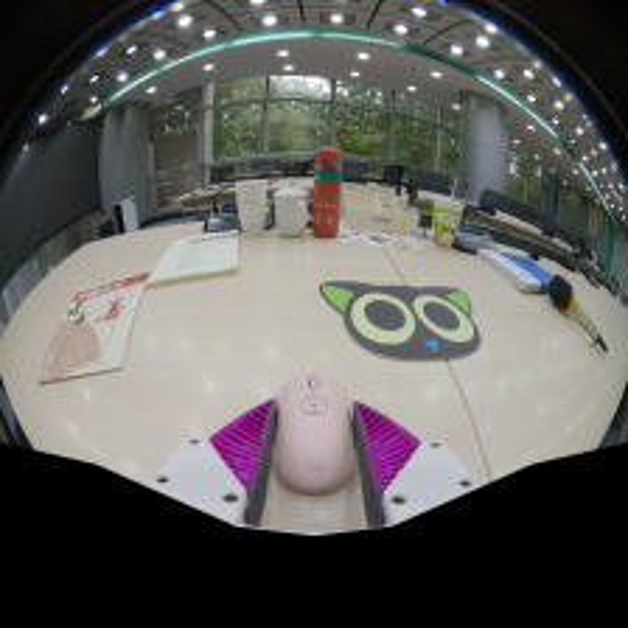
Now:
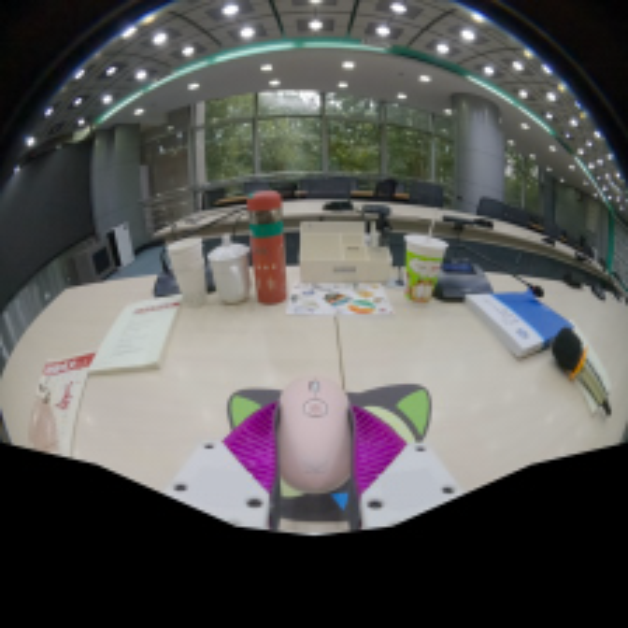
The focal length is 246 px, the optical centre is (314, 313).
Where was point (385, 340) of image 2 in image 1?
[425, 264]
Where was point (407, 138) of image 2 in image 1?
[413, 129]
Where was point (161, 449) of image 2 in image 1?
[260, 325]
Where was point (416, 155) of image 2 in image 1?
[421, 146]
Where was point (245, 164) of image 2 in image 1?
[249, 145]
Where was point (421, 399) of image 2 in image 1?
[463, 298]
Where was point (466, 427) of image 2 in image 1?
[497, 317]
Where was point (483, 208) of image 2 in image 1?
[486, 200]
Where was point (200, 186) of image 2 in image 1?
[207, 163]
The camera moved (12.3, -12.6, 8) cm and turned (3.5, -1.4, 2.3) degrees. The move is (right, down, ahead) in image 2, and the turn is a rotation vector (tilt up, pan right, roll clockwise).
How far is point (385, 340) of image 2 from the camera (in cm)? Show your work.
In image 1: (425, 264)
Lens distortion: too large to triangulate
Depth by eye ≈ 38.7 cm
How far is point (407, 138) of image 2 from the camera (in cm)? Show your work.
In image 1: (413, 129)
Lens distortion: too large to triangulate
Depth by eye ≈ 401.1 cm
